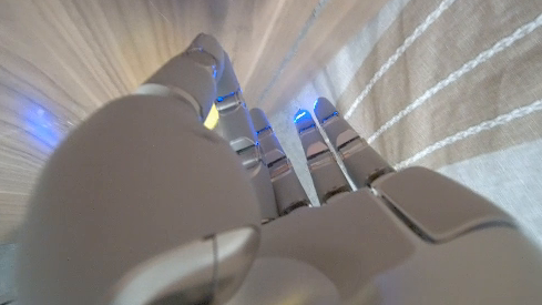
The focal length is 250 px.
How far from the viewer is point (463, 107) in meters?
0.441

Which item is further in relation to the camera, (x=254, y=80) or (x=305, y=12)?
(x=254, y=80)

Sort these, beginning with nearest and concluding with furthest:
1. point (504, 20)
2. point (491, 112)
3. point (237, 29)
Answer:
point (237, 29) < point (504, 20) < point (491, 112)

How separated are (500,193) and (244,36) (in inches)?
22.29

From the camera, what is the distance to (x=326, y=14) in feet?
1.066

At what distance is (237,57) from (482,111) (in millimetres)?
445

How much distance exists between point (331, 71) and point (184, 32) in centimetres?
57.8

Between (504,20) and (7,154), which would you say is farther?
(504,20)

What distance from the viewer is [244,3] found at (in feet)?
0.646

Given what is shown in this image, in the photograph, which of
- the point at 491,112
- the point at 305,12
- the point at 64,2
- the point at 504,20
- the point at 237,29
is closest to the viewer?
the point at 64,2

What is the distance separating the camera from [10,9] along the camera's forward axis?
10.9cm

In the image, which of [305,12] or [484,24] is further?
[484,24]

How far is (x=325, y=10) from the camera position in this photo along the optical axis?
1.011 ft

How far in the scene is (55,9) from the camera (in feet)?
0.390

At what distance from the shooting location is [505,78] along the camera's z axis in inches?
14.35

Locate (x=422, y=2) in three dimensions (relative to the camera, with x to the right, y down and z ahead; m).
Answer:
(0.270, -0.244, 0.412)

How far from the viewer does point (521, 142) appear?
0.388 metres

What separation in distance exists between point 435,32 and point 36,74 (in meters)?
0.530

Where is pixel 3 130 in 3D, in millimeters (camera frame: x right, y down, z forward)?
(-167, -13, 173)

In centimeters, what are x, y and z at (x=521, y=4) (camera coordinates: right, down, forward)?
(35.0, -18.9, 31.2)

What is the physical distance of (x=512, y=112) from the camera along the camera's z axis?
1.239 feet

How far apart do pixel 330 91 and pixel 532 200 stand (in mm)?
510

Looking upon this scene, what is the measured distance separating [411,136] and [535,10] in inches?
12.28
